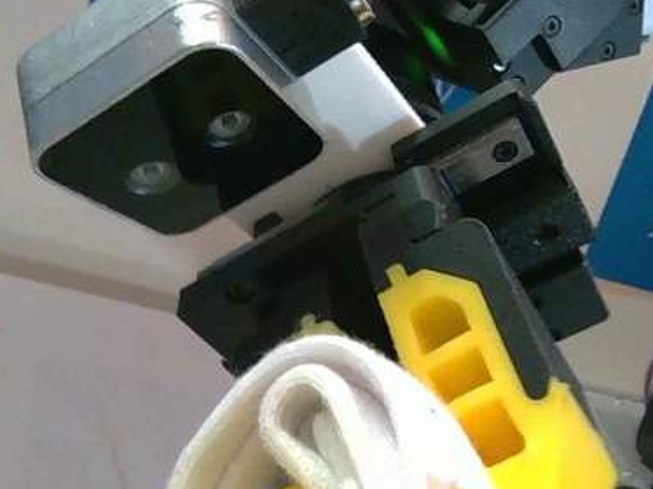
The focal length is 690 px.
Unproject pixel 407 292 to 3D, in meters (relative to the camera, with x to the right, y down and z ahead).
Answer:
(0.016, 0.009, 0.134)

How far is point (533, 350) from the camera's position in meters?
0.118

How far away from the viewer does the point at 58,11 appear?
655mm

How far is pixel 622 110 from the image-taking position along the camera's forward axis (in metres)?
0.669

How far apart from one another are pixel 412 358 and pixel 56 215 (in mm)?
648

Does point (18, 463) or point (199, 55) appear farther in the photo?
point (18, 463)

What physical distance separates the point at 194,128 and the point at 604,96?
2.078 feet

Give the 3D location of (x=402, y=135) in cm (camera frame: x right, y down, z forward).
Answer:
(1.8, -2.6, 16.3)

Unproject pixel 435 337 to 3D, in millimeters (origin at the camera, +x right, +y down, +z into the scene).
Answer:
(22, 18, 133)

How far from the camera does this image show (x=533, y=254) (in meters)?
0.166

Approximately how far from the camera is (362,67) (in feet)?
0.481

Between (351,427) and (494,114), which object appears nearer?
(351,427)

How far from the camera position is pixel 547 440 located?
0.111 meters

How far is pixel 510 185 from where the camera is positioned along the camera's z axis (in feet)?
0.527

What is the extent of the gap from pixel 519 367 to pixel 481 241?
0.085ft

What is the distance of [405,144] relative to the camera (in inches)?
6.33

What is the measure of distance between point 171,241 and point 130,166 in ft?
1.987

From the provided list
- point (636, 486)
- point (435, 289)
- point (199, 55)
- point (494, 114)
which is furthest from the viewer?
point (636, 486)

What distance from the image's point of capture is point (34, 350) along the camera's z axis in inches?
21.42

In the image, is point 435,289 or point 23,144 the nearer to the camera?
point 435,289

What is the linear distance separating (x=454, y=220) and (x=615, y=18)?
13.6 centimetres

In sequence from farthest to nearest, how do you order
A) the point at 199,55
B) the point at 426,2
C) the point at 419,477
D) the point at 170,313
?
1. the point at 170,313
2. the point at 426,2
3. the point at 199,55
4. the point at 419,477

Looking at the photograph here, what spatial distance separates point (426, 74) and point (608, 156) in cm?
51.4
